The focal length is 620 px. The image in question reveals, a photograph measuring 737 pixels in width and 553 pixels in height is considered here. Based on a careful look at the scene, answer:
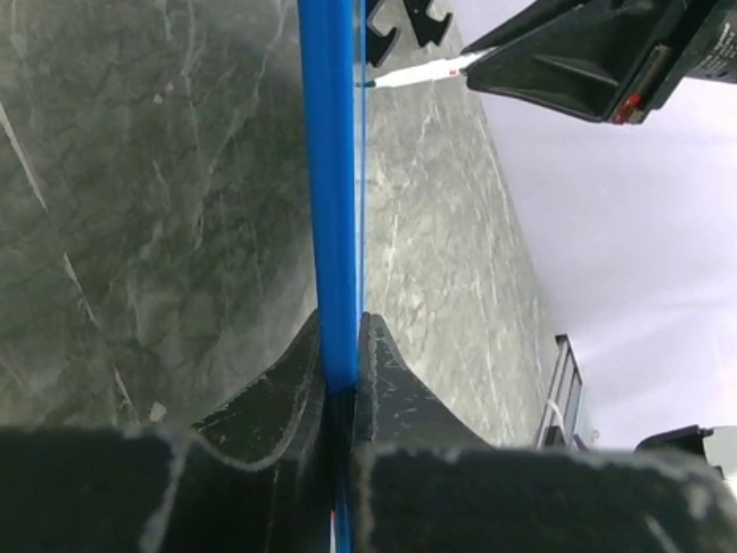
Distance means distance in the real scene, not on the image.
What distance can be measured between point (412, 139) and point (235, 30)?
20.8 centimetres

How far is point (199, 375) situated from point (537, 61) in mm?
223

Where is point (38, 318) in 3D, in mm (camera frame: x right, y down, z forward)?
(-96, 12, 182)

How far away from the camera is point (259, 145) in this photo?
11.80 inches

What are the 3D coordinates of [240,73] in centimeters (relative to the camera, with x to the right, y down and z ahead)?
(-6.2, -9.8, 29.7)

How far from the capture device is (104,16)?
8.97 inches

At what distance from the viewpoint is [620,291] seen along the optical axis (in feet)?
2.524

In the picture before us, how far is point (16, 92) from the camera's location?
19.0 centimetres

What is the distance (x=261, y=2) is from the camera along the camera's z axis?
32.8 cm

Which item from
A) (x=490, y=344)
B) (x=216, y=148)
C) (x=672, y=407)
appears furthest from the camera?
(x=672, y=407)

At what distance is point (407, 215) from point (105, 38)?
0.253 m

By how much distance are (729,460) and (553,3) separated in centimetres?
37.2

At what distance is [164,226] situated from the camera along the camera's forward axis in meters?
0.234

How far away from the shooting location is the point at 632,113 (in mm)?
322

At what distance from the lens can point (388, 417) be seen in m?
0.086

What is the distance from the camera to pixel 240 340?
0.257m

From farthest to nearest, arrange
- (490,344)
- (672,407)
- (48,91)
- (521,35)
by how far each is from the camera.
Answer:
(672,407), (490,344), (521,35), (48,91)

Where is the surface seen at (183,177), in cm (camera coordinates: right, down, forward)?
(-7.4, -4.0, 24.8)

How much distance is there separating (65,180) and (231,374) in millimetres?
95

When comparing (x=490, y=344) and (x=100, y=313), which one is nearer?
(x=100, y=313)

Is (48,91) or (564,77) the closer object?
(48,91)

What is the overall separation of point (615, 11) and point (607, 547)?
1.009 feet

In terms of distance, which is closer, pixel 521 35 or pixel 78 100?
pixel 78 100
